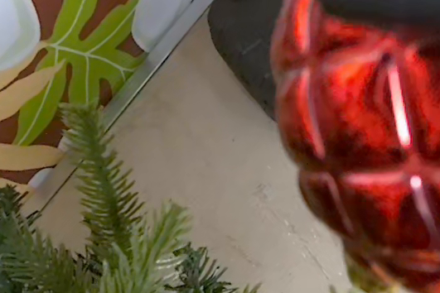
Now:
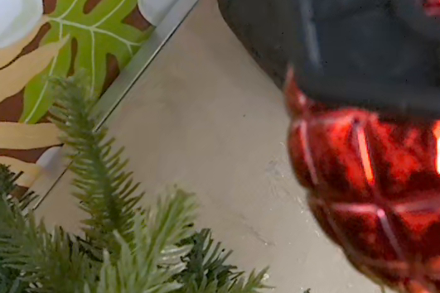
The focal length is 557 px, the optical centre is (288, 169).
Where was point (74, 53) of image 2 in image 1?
[68, 77]
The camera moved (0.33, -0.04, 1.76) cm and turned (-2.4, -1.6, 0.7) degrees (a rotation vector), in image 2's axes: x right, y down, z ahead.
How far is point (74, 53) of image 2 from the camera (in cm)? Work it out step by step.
In image 1: (68, 77)
Lens distortion: small, but non-square pixels can throw off triangulation
Depth ≈ 53.5 cm
